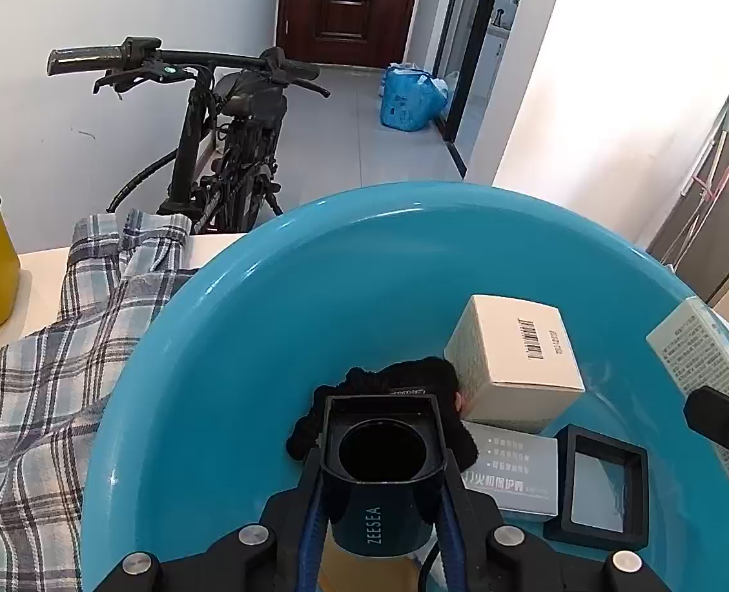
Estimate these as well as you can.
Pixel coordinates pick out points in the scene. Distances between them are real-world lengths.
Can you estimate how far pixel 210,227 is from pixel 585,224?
94.2 cm.
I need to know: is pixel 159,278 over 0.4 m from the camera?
No.
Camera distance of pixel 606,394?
22.7 cm.
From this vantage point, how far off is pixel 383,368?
22.1 cm.
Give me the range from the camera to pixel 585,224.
22.4 cm.
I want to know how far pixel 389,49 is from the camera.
330.3 cm.
